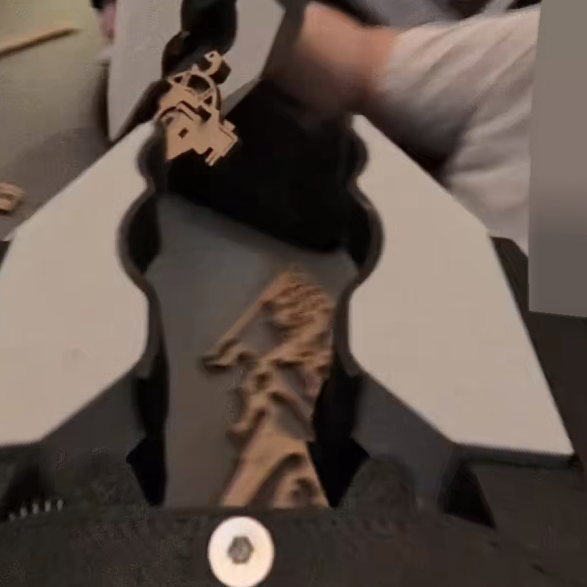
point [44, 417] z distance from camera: 2.7 inches.
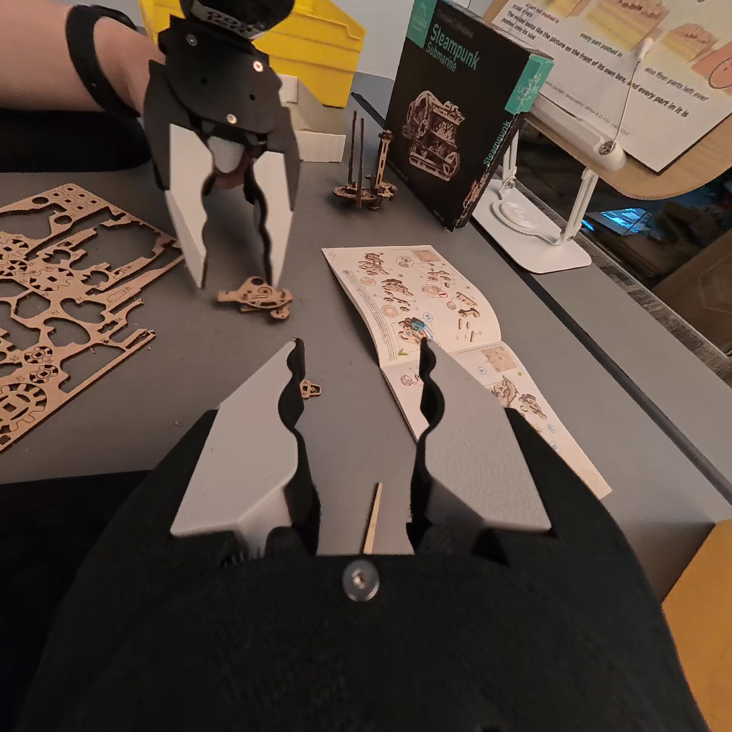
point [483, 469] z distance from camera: 2.9 inches.
